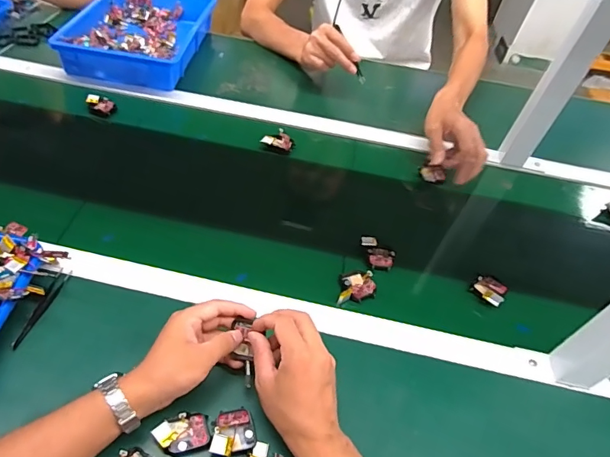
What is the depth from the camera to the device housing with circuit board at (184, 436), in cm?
43.8
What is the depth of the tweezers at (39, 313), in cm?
52.9
